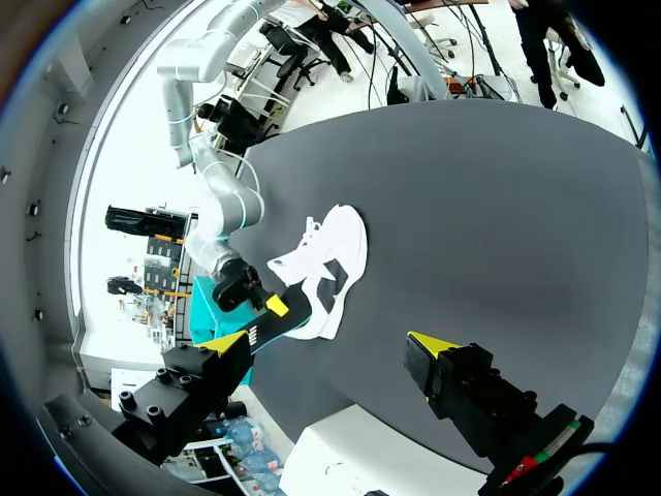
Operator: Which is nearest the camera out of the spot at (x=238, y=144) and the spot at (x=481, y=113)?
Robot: the spot at (x=481, y=113)
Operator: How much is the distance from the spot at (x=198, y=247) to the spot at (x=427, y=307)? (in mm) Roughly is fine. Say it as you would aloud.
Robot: five hundred forty-two millimetres
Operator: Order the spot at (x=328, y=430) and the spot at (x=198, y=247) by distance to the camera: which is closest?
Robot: the spot at (x=328, y=430)
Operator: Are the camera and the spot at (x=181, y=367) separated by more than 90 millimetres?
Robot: no
